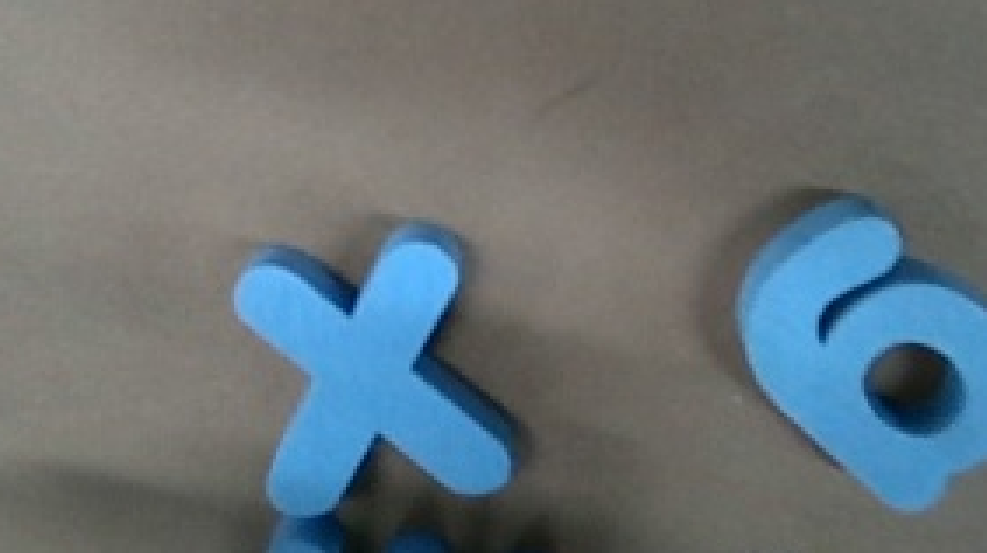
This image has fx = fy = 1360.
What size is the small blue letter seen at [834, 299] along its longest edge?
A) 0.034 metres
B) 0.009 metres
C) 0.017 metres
A)
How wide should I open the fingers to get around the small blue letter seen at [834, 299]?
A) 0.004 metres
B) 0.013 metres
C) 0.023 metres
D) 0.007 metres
C)
